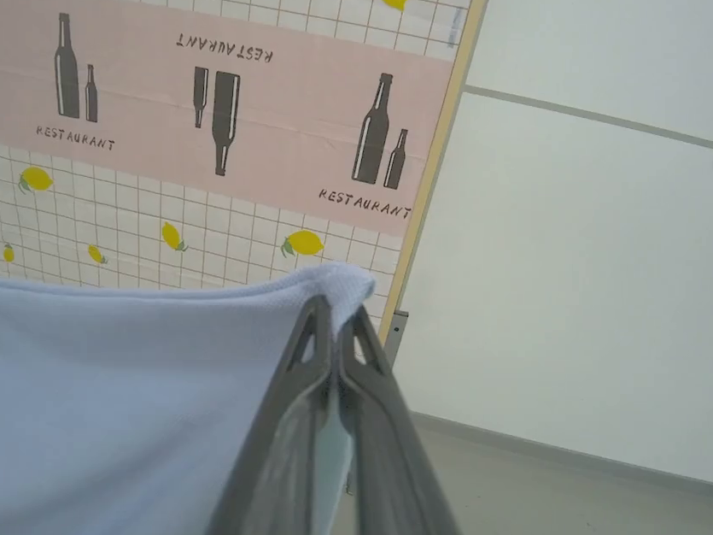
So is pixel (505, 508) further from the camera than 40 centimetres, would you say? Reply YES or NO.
YES
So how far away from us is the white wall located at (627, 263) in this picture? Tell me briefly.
Approximately 96.4 centimetres.
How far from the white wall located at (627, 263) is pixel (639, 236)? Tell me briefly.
Roughly 6.4 centimetres.
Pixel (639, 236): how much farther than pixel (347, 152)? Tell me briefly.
It's 17.5 centimetres deeper.
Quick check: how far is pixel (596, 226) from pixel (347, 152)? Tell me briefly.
About 56.6 centimetres apart.
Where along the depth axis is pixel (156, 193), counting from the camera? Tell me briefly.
The depth is 82.5 centimetres.
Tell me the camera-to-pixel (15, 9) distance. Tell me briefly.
About 71.1 centimetres from the camera.
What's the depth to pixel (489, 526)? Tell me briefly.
Roughly 100.1 centimetres.
